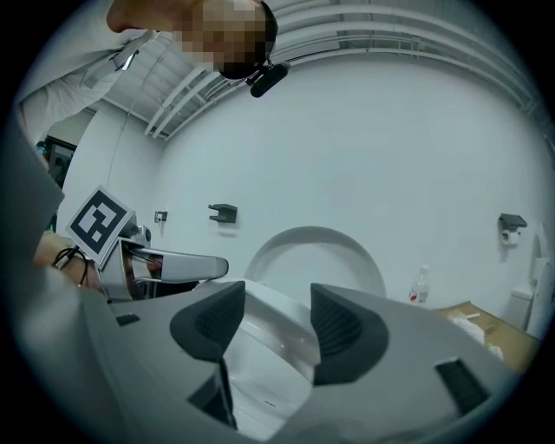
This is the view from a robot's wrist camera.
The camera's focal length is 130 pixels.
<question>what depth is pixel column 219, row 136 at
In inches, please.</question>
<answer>~40 in</answer>
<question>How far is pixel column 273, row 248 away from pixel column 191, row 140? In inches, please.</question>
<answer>~72 in</answer>
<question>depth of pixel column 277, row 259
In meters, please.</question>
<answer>~0.34 m</answer>
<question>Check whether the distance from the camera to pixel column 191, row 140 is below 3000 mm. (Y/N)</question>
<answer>Y</answer>
